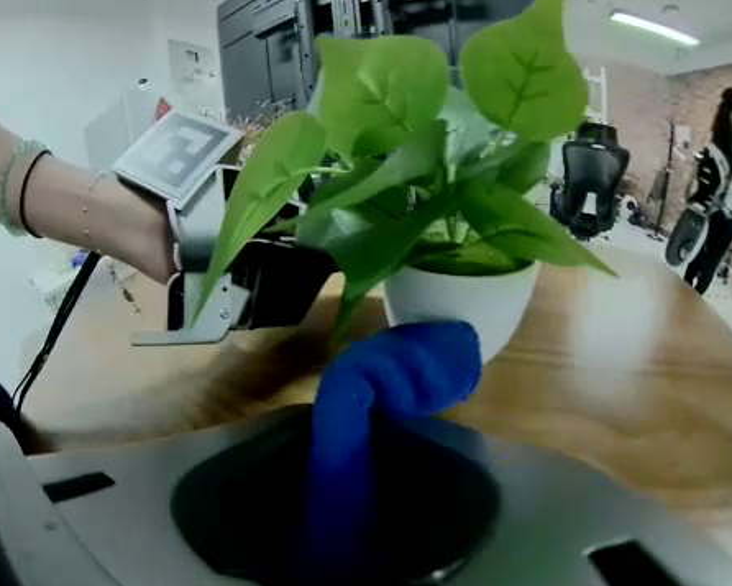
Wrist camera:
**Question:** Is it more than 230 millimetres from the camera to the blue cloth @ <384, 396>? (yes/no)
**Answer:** No.

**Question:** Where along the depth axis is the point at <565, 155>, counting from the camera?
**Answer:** 1437 millimetres.

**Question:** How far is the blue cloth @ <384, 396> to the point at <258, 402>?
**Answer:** 111 millimetres.

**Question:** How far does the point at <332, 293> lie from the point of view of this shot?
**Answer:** 280 millimetres.

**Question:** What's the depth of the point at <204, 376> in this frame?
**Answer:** 182 millimetres.

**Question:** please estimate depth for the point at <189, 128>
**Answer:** 119 millimetres.

